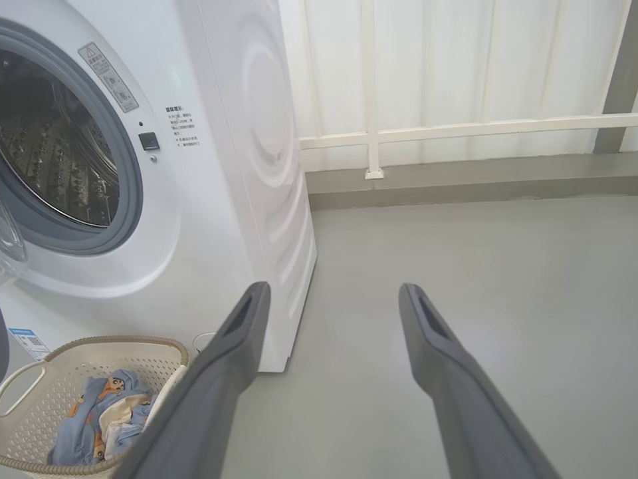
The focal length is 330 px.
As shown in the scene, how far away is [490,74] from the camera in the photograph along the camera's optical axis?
1.130m

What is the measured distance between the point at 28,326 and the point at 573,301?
1183 millimetres

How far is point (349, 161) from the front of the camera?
1406mm

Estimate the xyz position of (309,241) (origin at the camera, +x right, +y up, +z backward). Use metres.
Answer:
(-0.028, -0.005, -0.888)

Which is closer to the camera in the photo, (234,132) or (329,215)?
(234,132)

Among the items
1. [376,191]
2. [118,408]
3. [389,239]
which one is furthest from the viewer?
[376,191]

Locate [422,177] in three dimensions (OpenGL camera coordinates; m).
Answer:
(0.401, 0.239, -1.290)

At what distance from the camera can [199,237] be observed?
479 mm

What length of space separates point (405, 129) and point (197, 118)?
3.360 ft

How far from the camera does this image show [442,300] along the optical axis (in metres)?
0.777

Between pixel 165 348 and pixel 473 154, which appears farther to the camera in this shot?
pixel 473 154

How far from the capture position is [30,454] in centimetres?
50.2

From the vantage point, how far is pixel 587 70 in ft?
3.599

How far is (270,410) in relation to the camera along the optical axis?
1.907 ft

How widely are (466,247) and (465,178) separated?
0.394m

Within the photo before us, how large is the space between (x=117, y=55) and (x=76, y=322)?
51.0cm

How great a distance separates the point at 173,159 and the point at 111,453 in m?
0.475

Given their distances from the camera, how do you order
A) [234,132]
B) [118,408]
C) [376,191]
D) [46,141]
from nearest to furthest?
1. [234,132]
2. [118,408]
3. [46,141]
4. [376,191]

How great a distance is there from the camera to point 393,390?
0.580m

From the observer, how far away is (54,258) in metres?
0.572

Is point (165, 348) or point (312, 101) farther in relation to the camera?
point (312, 101)

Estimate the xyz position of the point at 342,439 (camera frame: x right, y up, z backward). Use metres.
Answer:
(0.038, -0.331, -0.514)

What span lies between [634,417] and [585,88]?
1119 mm
